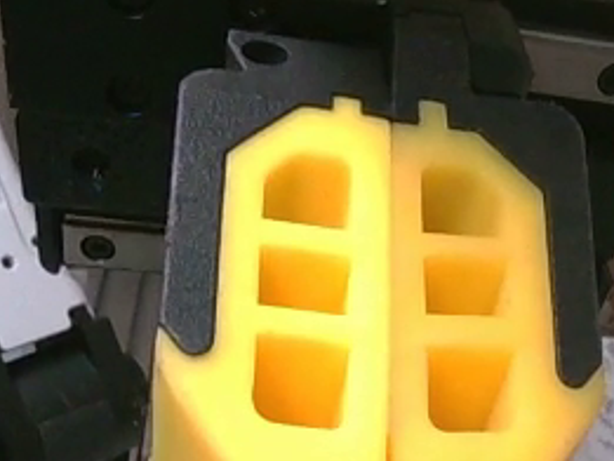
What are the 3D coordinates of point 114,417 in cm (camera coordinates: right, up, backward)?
(-9.1, -8.9, -43.6)

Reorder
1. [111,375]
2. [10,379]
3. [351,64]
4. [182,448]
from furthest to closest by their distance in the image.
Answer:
[111,375] > [10,379] > [351,64] > [182,448]

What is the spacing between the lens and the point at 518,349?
0.102 metres

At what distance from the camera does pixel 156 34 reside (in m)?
0.133

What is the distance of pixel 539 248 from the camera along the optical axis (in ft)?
0.362

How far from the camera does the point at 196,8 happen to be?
132 millimetres

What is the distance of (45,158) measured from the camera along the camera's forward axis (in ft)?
0.480

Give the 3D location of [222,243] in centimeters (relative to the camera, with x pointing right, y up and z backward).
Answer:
(-0.9, -0.2, -10.5)

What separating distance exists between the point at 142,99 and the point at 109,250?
0.034 metres

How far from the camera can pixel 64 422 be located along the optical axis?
42.0 centimetres

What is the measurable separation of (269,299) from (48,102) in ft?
0.174

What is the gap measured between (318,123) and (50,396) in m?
0.337

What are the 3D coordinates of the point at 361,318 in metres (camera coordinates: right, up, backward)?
(0.006, -0.010, -0.101)

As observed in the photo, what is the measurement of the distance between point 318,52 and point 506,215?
0.036 metres

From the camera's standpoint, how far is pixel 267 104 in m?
0.118

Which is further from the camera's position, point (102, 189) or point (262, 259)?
point (102, 189)

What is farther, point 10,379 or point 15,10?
point 10,379

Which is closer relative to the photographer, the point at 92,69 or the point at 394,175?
the point at 394,175

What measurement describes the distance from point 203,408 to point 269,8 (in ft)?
0.202

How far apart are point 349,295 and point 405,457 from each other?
19mm

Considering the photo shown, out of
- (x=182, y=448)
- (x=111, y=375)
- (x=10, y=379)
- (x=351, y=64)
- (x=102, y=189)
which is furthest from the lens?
(x=111, y=375)

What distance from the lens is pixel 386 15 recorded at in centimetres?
13.3

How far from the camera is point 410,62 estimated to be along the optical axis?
12.5 cm
